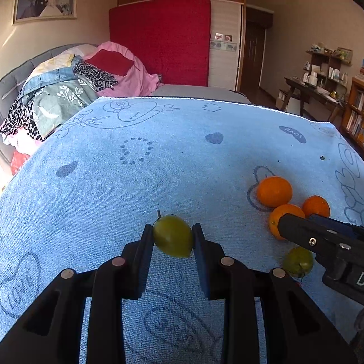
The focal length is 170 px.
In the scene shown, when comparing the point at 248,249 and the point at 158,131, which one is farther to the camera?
the point at 158,131

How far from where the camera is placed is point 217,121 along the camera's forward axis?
331 millimetres

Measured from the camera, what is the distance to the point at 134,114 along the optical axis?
0.327m

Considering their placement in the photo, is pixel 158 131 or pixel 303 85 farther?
pixel 303 85

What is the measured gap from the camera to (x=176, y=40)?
6.993ft

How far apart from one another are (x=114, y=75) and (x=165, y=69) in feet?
5.597

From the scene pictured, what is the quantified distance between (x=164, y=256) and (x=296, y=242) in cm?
10.7

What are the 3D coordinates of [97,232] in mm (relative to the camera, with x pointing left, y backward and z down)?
(81, -145, 48)

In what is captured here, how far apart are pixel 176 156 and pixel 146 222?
0.108 metres

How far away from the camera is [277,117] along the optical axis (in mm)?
398

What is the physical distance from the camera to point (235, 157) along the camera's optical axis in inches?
9.64

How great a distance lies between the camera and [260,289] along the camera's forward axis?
0.064 metres

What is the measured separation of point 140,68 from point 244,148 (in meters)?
1.847

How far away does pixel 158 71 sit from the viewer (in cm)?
249.3

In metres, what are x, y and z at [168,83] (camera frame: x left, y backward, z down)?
(0.219, -2.623, -1.695)

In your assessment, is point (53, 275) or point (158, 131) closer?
point (53, 275)

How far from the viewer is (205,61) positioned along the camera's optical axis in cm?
235.1
